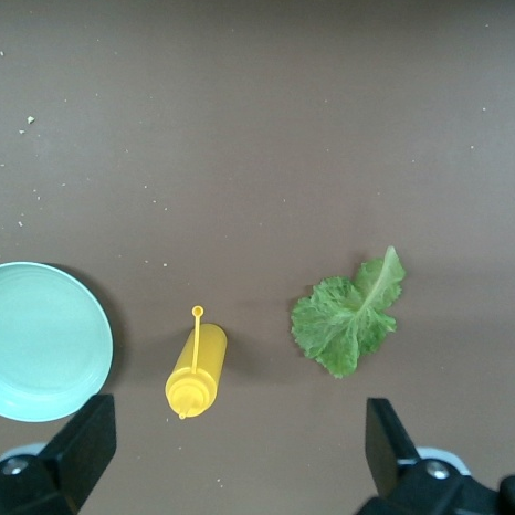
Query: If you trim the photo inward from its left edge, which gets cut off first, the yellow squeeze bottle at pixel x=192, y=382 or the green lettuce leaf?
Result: the yellow squeeze bottle
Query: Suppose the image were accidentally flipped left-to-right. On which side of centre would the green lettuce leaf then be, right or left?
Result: left
